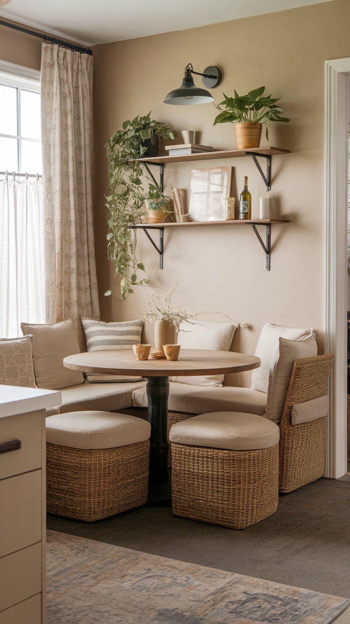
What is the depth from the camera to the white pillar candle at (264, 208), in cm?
414.5
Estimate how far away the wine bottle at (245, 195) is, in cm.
423.0
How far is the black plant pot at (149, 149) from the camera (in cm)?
462.9
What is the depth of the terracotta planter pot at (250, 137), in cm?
411.7
